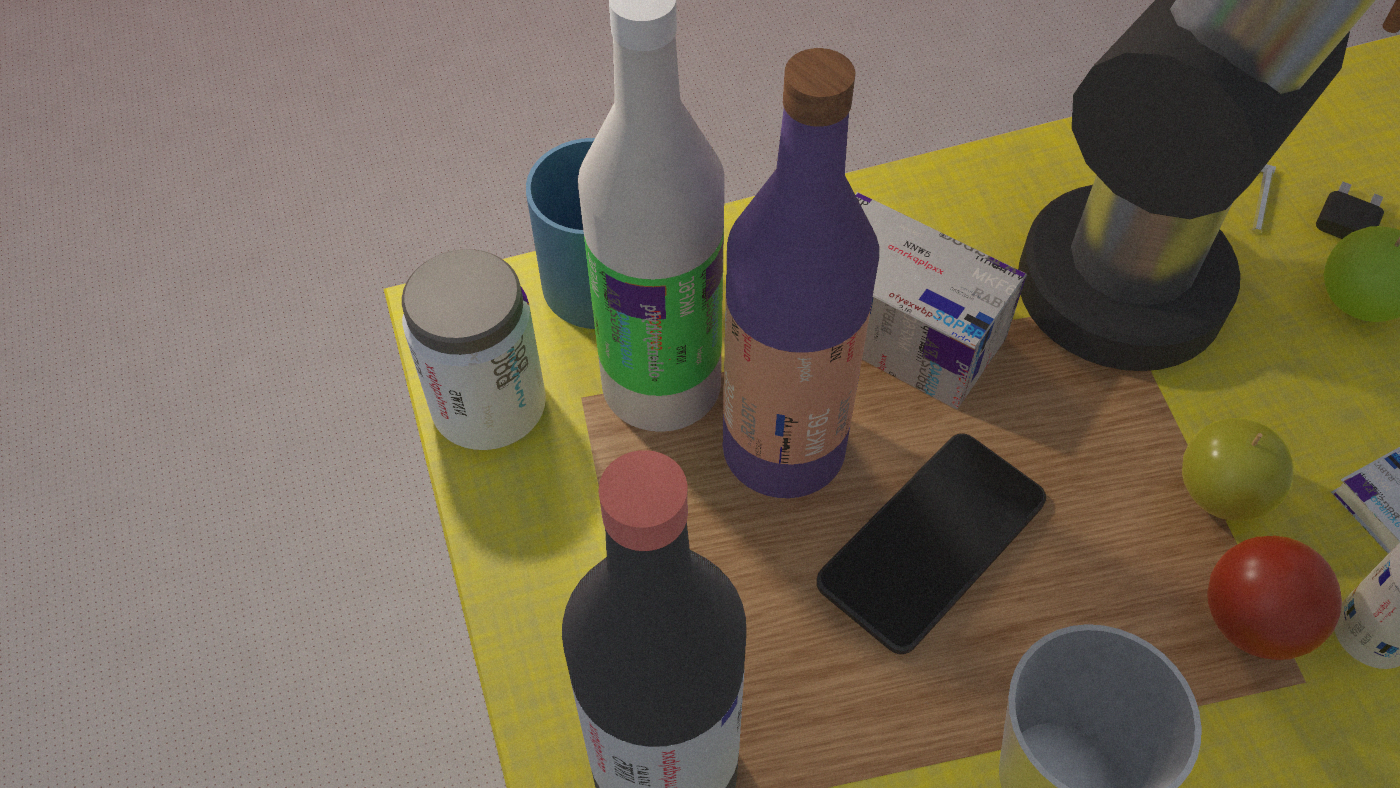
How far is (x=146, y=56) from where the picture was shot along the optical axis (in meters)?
2.138

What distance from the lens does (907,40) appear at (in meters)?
2.153

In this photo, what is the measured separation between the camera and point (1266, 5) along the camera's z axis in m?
0.617

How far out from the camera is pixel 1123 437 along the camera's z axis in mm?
803

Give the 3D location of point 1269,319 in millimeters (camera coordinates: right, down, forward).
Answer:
(374, -49, 854)

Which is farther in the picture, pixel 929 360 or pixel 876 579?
pixel 929 360

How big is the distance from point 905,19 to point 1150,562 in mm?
1603

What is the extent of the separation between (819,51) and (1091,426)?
35.6 centimetres

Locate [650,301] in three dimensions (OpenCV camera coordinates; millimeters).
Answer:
(-27, -50, 697)

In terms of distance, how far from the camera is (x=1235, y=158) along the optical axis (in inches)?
26.22

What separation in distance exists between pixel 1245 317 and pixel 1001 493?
0.226 m

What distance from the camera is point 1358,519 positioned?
0.770m

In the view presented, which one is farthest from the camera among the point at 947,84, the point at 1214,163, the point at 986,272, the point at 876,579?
the point at 947,84

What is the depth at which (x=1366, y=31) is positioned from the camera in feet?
7.090

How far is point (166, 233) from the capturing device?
192.4 cm

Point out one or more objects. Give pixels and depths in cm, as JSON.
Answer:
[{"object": "box", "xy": [935, 306], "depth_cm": 77.6}]

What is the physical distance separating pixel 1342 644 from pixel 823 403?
323mm

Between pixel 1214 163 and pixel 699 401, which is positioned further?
pixel 699 401
